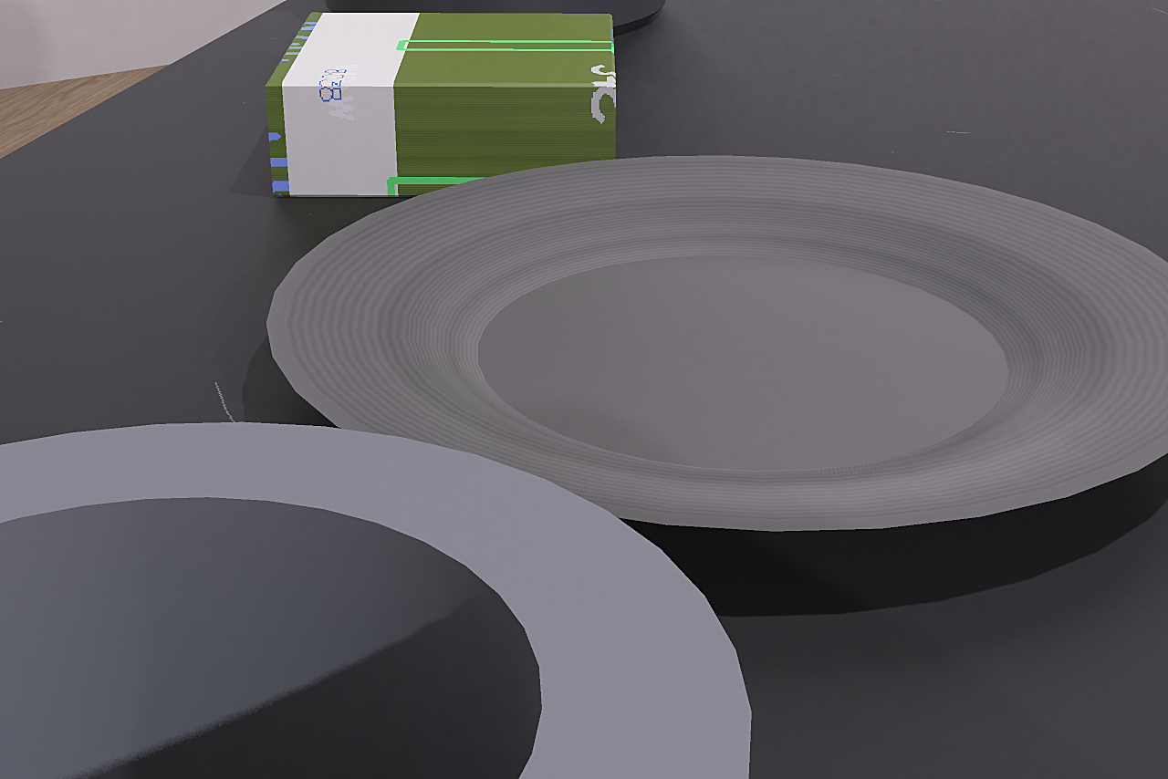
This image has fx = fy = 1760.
Prompt: Now determine: the box @ (x=437, y=100) or the plate @ (x=743, y=339), which is farther from the camera? Use a full sentence.
Response: From the camera's viewpoint, the farther of the box @ (x=437, y=100) and the plate @ (x=743, y=339) is the box.

Prompt: How far is the point at (x=990, y=176) from me, looking through this camera? Report lengths in cm. Use a full sentence.
Response: The z-distance from the camera to the point at (x=990, y=176) is 44.6 cm.

Prompt: What's the distance to the point at (x=977, y=232) from the camera position? Report lengths in cm. Use a full sentence.
Response: In this image, the depth of the point at (x=977, y=232) is roughly 37.5 cm.

Prompt: What is the distance between the camera and the point at (x=256, y=236)? Report lengths in cm. Use a full sentence.
Response: Relative to the camera, the point at (x=256, y=236) sits at a depth of 40.4 cm.

Prompt: Could you estimate how far the point at (x=474, y=618) is from the camera? Report lengths in cm. Use a full sentence.
Response: Judging by eye, the point at (x=474, y=618) is 18.0 cm from the camera.

Prompt: Tell me how far into the scene the point at (x=252, y=611) sits, measured from the camera. Report lengths in cm. Use a full sentence.
Response: In camera coordinates, the point at (x=252, y=611) has a depth of 19.7 cm.

Prompt: From where this photo was taken, how far away is the point at (x=724, y=291)? Report lengths in cm. Use a full sentence.
Response: From where the picture was taken, the point at (x=724, y=291) is about 36.4 cm away.

